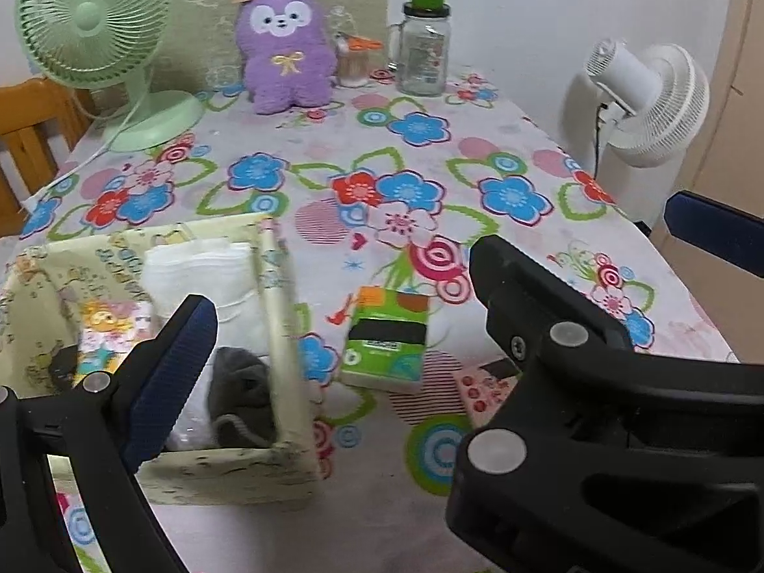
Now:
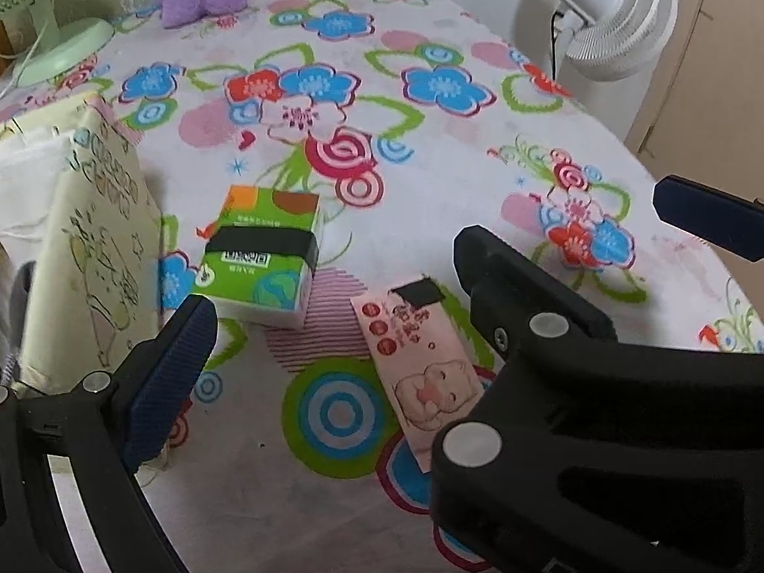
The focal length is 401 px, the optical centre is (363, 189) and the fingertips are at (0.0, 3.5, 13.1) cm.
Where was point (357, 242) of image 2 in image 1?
[454, 330]
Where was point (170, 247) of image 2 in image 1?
[305, 330]
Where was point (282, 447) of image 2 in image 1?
[405, 477]
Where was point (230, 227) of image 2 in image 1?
[366, 320]
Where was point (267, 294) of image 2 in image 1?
[399, 371]
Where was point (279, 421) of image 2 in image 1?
[402, 459]
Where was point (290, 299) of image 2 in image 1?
[417, 375]
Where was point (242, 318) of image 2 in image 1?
[373, 386]
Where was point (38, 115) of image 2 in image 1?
[209, 224]
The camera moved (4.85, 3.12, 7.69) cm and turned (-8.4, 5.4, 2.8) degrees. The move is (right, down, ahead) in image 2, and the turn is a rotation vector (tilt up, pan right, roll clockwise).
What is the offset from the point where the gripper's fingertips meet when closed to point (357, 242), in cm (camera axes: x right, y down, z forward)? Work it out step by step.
Match in image 1: (454, 330)
Lens distortion: too large to triangulate
Estimated depth ≈ 22.4 cm
Right of the camera = (x − centre x) × depth / focal length = (357 − 363) × 22.4 / 401 = -0.3 cm
Down from the camera = (y − centre y) × depth / focal length = (242 − 189) × 22.4 / 401 = 3.0 cm
Offset = (right, down, depth) − fingertips = (-0.3, 3.0, 22.4) − (0.0, 3.5, 13.1) = (-0.3, -0.5, 9.3) cm
Would closing now pinch that exact spot? no
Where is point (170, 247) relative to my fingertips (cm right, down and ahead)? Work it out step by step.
Match in image 1: (305, 330)
Lens distortion: too large to triangulate
Estimated depth ≈ 21.8 cm
Right of the camera ≈ -11.5 cm
Down from the camera ≈ 3.5 cm
Offset = (right, down, depth) − fingertips = (-11.5, 3.5, 21.8) − (0.0, 3.5, 13.1) = (-11.5, 0.0, 8.7) cm
Would closing now pinch that exact spot? no
